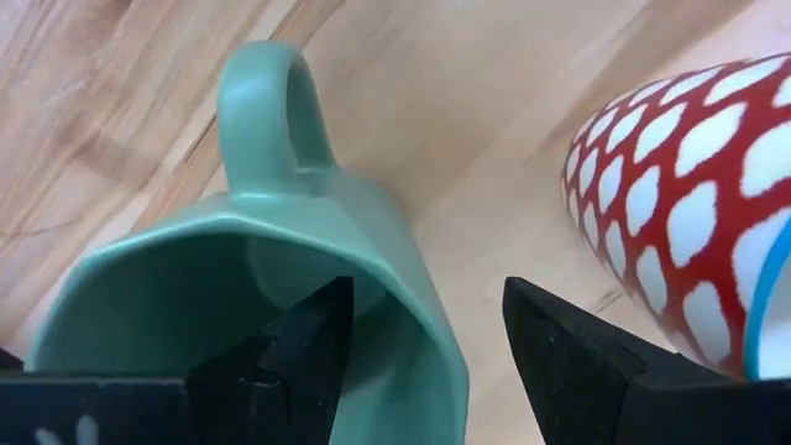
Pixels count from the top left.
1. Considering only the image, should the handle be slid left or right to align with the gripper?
right
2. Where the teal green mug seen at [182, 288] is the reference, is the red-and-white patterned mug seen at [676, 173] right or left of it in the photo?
right
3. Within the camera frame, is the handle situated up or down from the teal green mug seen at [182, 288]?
up
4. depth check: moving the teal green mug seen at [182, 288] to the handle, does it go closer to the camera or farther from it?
closer
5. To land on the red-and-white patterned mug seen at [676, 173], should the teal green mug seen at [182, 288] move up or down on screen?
up
